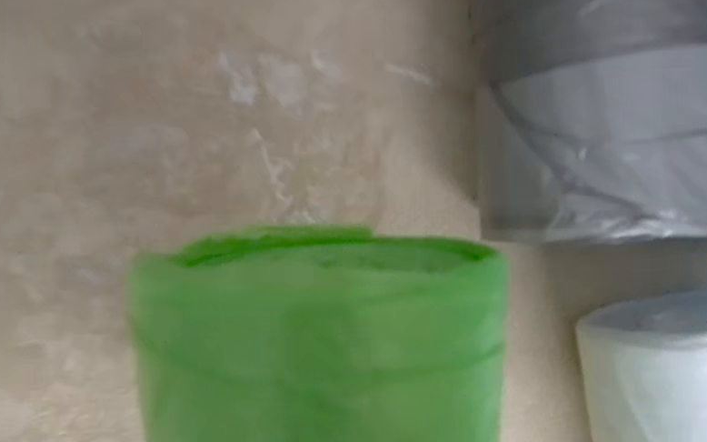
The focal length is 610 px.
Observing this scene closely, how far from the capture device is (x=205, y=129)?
5.66 inches

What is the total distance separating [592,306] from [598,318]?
0.016 m

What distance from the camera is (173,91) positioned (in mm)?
144

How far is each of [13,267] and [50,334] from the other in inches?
0.69

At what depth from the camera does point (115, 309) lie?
14.5 centimetres

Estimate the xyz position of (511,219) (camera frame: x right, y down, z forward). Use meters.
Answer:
(0.028, 0.000, 0.109)

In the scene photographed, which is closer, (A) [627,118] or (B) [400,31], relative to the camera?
(A) [627,118]

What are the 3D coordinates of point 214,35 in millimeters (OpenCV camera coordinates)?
(-32, -39, 144)

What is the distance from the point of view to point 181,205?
0.472 feet

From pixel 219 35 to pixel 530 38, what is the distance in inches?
2.82

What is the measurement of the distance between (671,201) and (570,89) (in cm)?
2.3

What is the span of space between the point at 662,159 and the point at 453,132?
0.051m

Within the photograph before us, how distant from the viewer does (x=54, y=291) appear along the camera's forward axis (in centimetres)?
14.6

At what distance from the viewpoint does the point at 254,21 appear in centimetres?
14.3

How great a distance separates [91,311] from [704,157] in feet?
0.430

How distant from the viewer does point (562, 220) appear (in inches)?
4.04

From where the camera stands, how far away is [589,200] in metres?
0.101

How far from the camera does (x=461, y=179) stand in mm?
140

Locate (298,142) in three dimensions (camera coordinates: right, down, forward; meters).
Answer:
(-0.013, -0.016, 0.142)
